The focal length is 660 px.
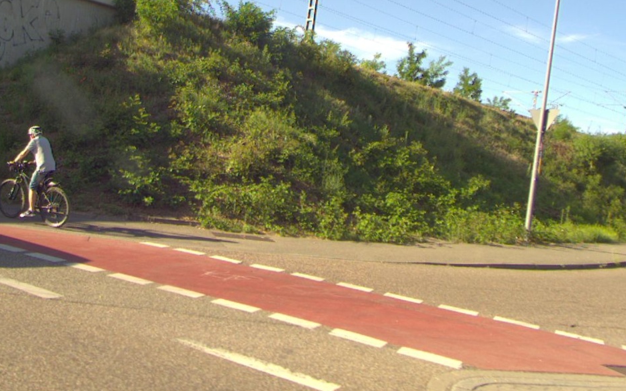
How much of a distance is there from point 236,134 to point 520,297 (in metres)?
8.57

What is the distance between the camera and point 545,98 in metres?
19.2

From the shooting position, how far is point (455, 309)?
349 inches

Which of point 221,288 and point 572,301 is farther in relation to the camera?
point 572,301

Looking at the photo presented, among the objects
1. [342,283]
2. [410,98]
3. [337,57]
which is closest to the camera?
[342,283]

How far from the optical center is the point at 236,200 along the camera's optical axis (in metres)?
14.8

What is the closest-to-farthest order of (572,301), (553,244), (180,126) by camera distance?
(572,301), (180,126), (553,244)

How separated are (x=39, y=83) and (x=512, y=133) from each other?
27535 millimetres

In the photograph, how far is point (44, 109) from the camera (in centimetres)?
1576

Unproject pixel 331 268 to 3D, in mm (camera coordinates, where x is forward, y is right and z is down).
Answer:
(10660, 267, 1111)

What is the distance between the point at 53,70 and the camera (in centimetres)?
1790

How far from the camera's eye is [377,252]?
522 inches

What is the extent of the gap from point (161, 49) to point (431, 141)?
41.3 ft

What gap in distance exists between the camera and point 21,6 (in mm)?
20307

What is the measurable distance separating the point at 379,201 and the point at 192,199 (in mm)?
4941

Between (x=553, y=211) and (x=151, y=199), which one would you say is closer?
(x=151, y=199)

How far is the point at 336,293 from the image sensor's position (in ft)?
28.6

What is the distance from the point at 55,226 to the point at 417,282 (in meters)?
6.10

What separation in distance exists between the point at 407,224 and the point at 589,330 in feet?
24.6

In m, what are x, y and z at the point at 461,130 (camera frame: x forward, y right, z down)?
(31.49, 6.61, -2.91)

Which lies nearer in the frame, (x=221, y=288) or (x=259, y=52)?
(x=221, y=288)

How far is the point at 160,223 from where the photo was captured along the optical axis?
42.7ft

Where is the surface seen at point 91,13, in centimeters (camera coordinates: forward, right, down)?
(2209, -778, -616)
